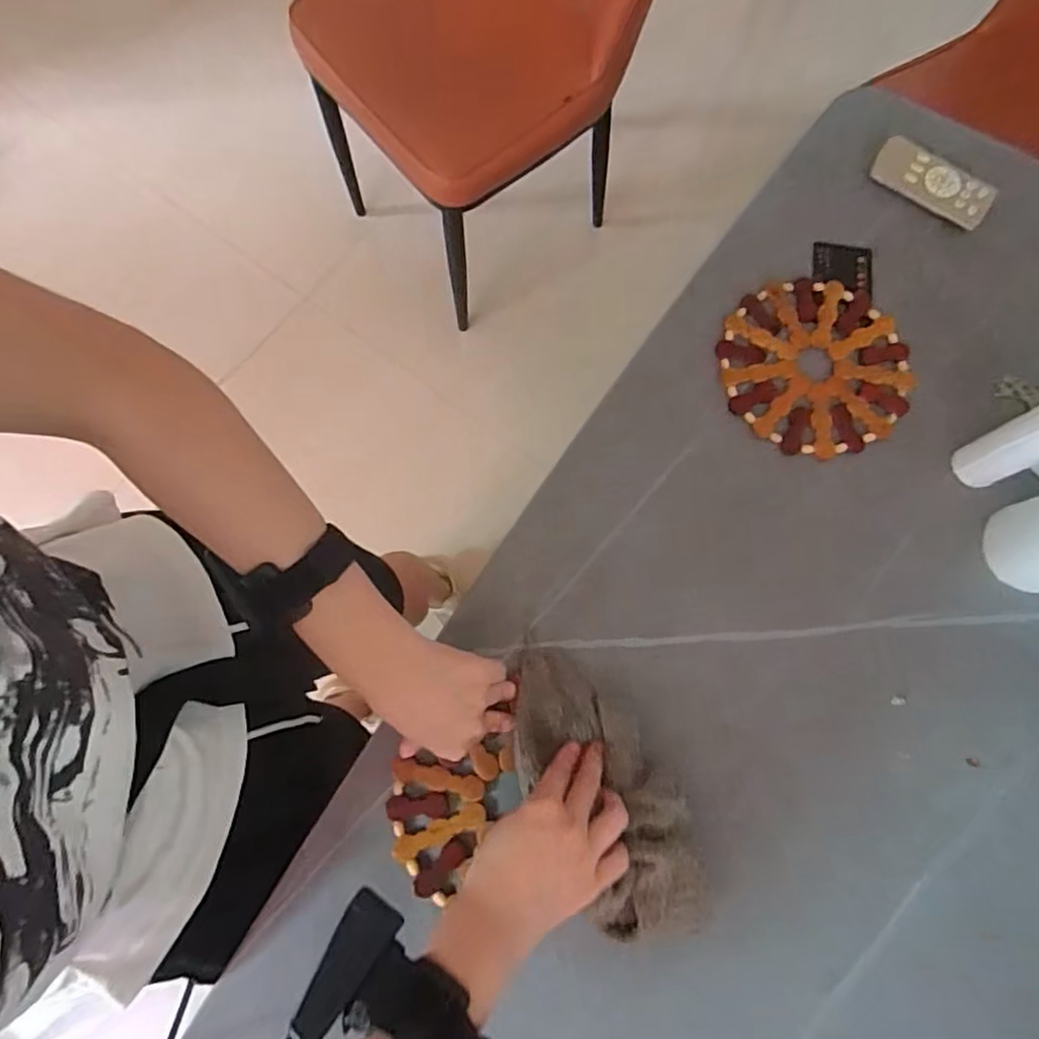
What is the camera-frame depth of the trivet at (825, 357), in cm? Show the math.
Opposite edges: (718, 371), (912, 371)
Physical size across the view ≈ 16.1 cm
Size in pixels = 912 − 718 = 194 px
Focal length ≈ 630 px
Depth = focal length × physical size / size in pixels = 630 × 16.1 / 194 = 52.3 cm
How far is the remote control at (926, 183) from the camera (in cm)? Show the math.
Opposite edges: (877, 152), (988, 213)
Physical size across the view ≈ 11.2 cm
Size in pixels = √((988 − 877)² + (213 − 152)²) = 127 px
Depth = focal length × physical size / size in pixels = 630 × 11.2 / 127 = 55.6 cm
